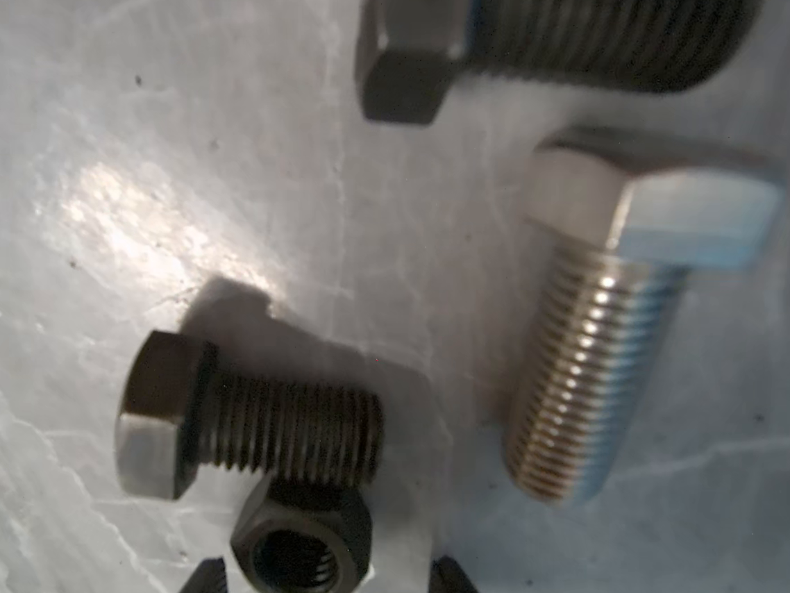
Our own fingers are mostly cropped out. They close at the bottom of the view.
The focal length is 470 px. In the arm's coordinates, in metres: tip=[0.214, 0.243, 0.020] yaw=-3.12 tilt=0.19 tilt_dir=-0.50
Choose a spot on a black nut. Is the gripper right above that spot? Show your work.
Black nut: pixel (307, 582)
Spot straight below the gripper: (322, 584)
Gap right in the picture ~ -0.003 m
Gap up in the picture ~ 0.005 m
Picture right, in the arm's axes = (cos(yaw), sin(yaw)) = (cos(-3.12), sin(-3.12)) = (-1.000, -0.022)
Picture up, in the arm's axes = (-sin(yaw), cos(yaw)) = (0.022, -1.000)
Move = gap right * picture right + gap up * picture up = -0.003 * (-1.000, -0.022) + 0.005 * (0.022, -1.000) = (0.003, -0.005) m
Goal = tip + move = (0.214, 0.243) + (0.003, -0.005) = (0.217, 0.238) m
Distance to move = sqrt(0.003**2 + (-0.005)**2) = 0.006 m
Lined up (within 0.02 m)? 0.006 < 0.02, so yes
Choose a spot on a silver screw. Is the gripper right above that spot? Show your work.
Silver screw: pixel (654, 205)
Spot straight below the gripper: (322, 584)
Gap right in the picture ~ 0.037 m
Gap up in the picture ~ 0.073 m
Picture right, in the arm's axes = (cos(yaw), sin(yaw)) = (cos(-3.12), sin(-3.12)) = (-1.000, -0.022)
Picture up, in the arm's axes = (-sin(yaw), cos(yaw)) = (0.022, -1.000)
Move = gap right * picture right + gap up * picture up = 0.037 * (-1.000, -0.022) + 0.073 * (0.022, -1.000) = (-0.035, -0.074) m
Goal = tip + move = (0.214, 0.243) + (-0.035, -0.074) = (0.179, 0.169) m
Distance to move = sqrt((-0.035)**2 + (-0.074)**2) = 0.082 m
Lined up (within 0.02 m)? 0.082 >= 0.02, so no
